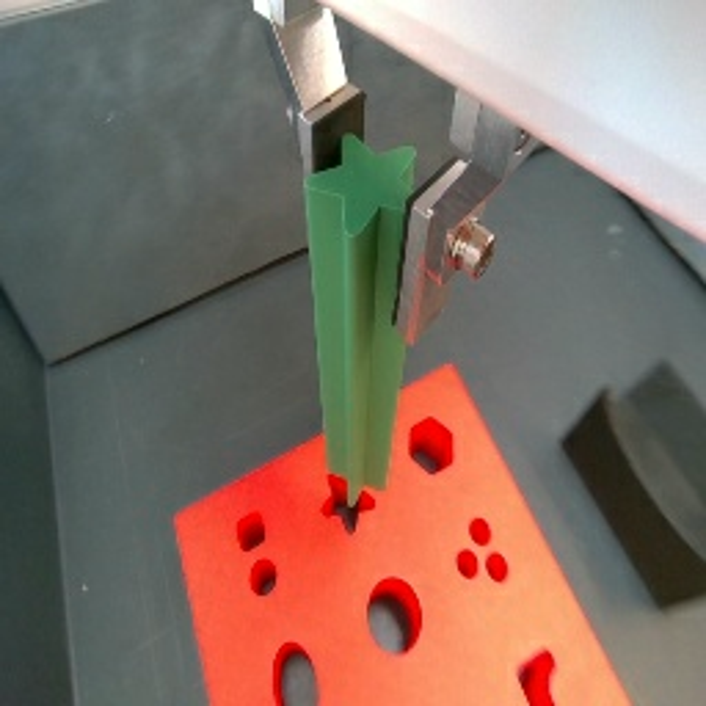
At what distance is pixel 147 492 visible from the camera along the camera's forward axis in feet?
1.173

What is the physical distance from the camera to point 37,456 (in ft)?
1.155

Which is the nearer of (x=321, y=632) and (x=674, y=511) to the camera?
(x=321, y=632)

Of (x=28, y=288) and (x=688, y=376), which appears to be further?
(x=688, y=376)

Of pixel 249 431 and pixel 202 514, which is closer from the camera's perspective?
pixel 202 514

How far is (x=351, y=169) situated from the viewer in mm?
130

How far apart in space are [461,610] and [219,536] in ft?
0.545

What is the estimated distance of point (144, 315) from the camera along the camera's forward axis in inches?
16.51

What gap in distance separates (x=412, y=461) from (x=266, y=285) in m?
0.216

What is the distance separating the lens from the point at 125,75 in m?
0.378

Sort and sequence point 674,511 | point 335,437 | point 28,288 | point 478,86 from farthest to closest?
point 28,288
point 674,511
point 335,437
point 478,86

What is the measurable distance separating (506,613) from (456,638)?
36mm

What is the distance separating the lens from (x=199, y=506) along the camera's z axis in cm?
30.4

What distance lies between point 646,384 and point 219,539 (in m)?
0.377

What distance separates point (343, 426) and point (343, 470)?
3.4 cm

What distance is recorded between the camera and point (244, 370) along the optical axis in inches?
16.02

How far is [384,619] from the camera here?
12.45 inches

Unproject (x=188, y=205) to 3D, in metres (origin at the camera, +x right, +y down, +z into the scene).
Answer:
(-0.150, -0.109, 0.415)

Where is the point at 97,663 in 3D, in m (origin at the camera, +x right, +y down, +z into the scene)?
(-0.177, 0.165, 0.306)

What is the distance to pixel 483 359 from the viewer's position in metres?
0.416

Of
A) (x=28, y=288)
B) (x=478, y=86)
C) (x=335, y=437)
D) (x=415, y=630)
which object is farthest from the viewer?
(x=28, y=288)

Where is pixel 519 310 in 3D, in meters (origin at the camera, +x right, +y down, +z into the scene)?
(0.180, -0.035, 0.442)

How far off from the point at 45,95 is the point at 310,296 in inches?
10.28
